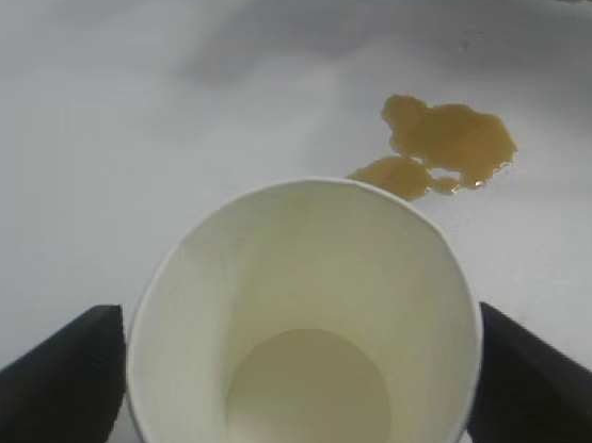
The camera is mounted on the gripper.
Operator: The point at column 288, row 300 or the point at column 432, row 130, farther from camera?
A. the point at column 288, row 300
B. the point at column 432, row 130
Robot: B
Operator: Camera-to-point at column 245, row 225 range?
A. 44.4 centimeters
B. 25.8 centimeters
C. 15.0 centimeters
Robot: C
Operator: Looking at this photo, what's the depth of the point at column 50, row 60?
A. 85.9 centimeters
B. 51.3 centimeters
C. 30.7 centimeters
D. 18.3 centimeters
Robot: C
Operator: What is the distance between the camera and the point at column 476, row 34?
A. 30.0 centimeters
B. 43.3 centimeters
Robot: A
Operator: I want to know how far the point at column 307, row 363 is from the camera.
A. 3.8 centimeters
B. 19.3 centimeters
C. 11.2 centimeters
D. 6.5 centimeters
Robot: B
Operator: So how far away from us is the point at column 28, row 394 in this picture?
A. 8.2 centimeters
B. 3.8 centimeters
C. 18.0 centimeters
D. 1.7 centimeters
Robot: A
